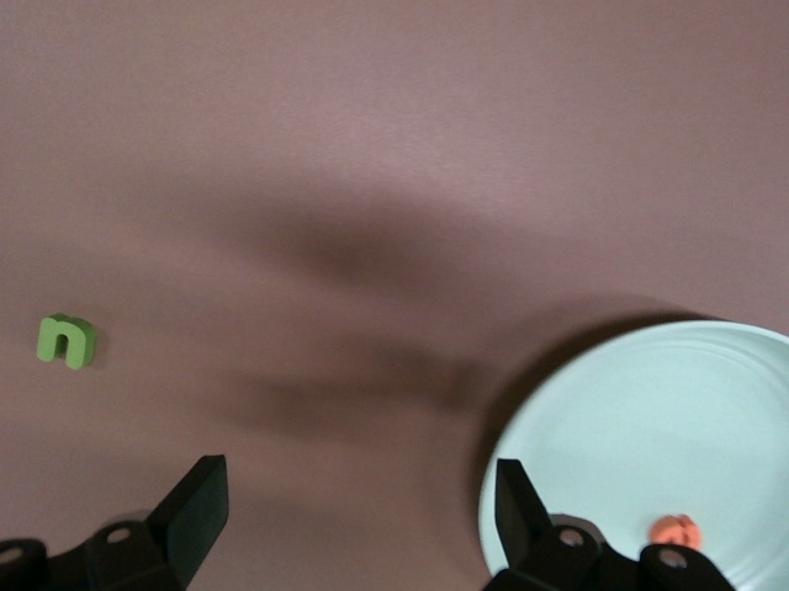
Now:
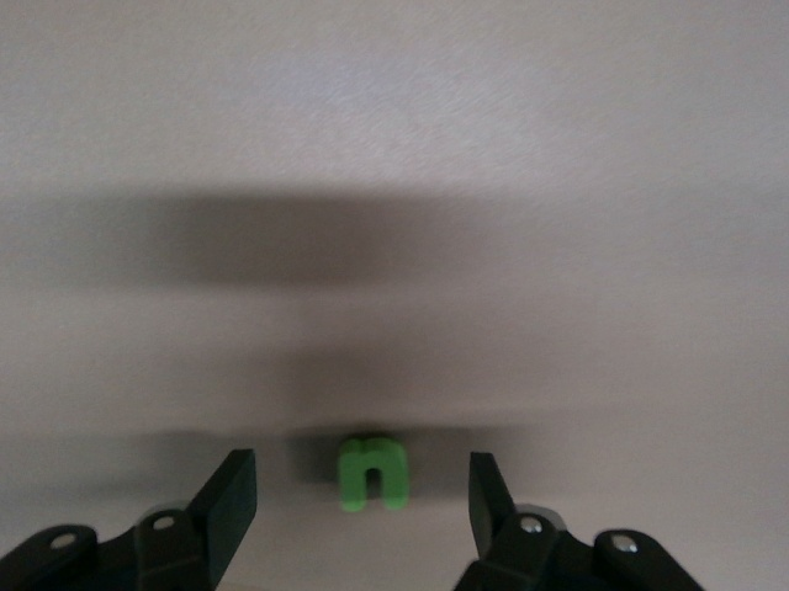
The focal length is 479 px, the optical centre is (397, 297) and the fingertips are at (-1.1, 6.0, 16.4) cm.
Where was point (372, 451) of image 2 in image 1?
[65, 322]
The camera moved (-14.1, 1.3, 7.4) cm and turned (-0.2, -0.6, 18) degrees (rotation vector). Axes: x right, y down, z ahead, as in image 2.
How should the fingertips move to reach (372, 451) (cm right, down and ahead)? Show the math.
Same point in image 1: (65, 322)
Lens distortion: small
Without the rotation = (65, 322) rotated by (0.2, 0.6, -18) degrees = (96, 420)
Disparity in x = 96 - 372 = -276 px
Pixels from centre = 96 - 397 = -301 px
Depth = (focal length * move right - pixels from centre * move ahead) / disparity = (479 * (-14.1) - (-301) * 7.4) / (-276) = (-6753.9 - (-2227.4)) / (-276) = -4526.5 / (-276) = 16.4 cm
Right of the camera = (x - centre x) * depth / focal length = (372 - 397) * 16.4 / 479 = -0.9 cm
Down from the camera = (y - centre y) * depth / focal length = (451 - 297) * 16.4 / 479 = 5.3 cm
From the fingertips = (right, down, depth) - fingertips = (-0.9, 5.3, 16.4) - (-1.1, 6.0, 16.4) = (0.2, -0.7, 0.0) cm
If I closed now, would that point be between the fingertips? yes
